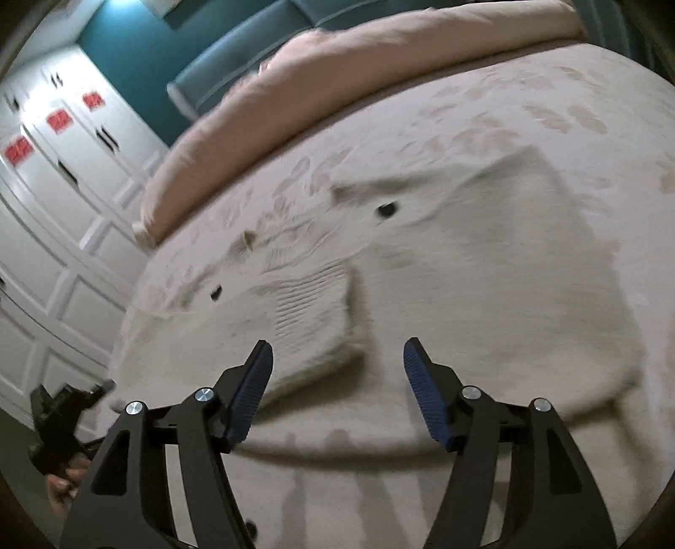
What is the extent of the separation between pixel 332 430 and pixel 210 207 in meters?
0.586

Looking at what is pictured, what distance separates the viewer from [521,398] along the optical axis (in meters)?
0.098

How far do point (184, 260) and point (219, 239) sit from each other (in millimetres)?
124

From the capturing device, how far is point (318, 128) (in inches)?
19.43

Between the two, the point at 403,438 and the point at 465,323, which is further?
the point at 465,323

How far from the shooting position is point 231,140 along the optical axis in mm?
543

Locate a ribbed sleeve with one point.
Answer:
(312,313)

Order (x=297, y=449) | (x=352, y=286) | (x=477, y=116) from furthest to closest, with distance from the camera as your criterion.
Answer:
(x=477, y=116), (x=352, y=286), (x=297, y=449)

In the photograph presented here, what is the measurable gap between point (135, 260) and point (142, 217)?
66.2 cm

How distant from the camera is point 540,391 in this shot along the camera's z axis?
0.094 metres

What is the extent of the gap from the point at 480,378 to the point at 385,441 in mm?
62

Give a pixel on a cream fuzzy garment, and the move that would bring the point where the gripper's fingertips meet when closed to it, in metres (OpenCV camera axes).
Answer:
(485, 275), offset (0.095, -0.037, 0.020)

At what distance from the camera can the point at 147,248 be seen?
27.49 inches

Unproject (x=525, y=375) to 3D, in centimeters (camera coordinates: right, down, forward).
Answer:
(10.0, 5.3, 10.4)

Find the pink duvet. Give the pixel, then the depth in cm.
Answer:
(338, 72), 44.2 cm

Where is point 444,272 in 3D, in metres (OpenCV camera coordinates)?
(0.073, -0.002, 0.167)

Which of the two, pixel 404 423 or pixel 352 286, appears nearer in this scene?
pixel 404 423

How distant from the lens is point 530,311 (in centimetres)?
12.0

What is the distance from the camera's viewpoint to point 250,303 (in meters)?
0.246

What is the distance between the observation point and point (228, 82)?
110.7 centimetres
